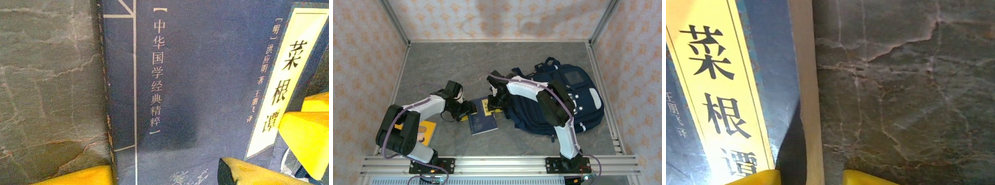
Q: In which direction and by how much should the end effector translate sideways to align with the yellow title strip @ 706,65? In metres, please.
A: left: 0.033 m
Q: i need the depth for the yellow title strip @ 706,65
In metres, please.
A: 0.079 m
